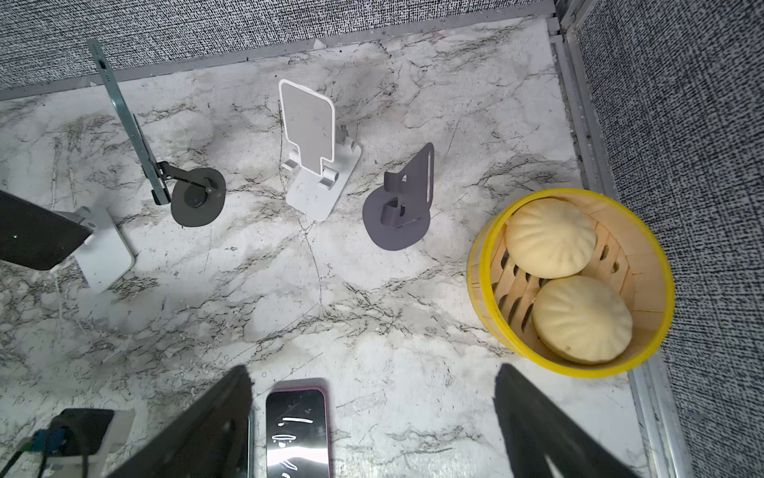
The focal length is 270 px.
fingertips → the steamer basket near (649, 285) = 30.5 cm
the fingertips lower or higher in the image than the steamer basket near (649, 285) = lower
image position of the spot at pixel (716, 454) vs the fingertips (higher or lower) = lower
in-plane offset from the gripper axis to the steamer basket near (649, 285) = right: 26.4 cm, then down: 6.9 cm
